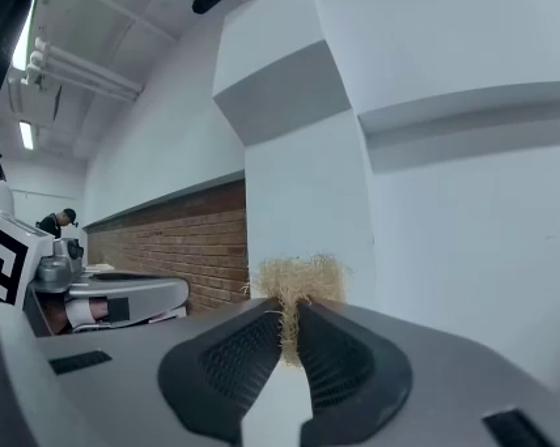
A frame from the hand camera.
Compute the depth of point (300, 128) in camera coordinates.
Roughly 22.2 inches.
Nearer to camera: point (227, 178), or point (128, 229)?
Looks like point (227, 178).
what depth is point (228, 251) at
The depth is 40.0 inches.
Point (206, 98): more than 60 inches from the lens or not? (Y/N)
N.
nearer the camera? point (221, 124) or point (308, 200)
Point (308, 200).
